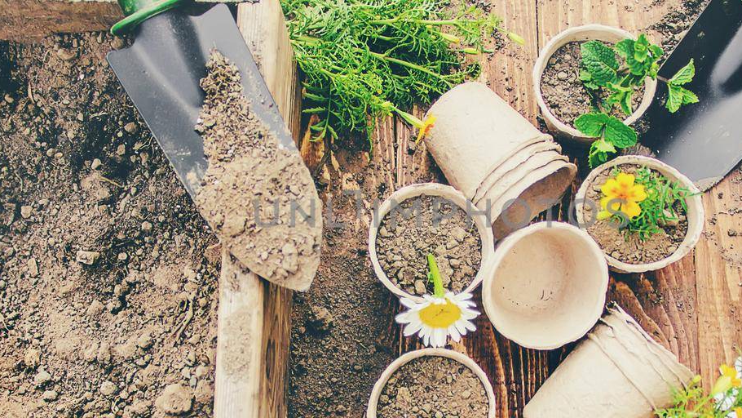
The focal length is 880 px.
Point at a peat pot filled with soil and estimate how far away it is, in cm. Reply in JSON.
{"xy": [640, 213], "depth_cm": 42.6}
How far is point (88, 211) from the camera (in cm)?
42.2
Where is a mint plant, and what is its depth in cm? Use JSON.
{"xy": [623, 91], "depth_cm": 42.4}
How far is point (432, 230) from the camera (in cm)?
43.4
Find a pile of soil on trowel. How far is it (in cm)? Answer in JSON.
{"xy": [255, 186], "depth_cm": 37.6}
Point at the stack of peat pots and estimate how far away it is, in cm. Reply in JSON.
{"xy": [496, 157], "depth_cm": 42.1}
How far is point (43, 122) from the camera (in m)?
0.423
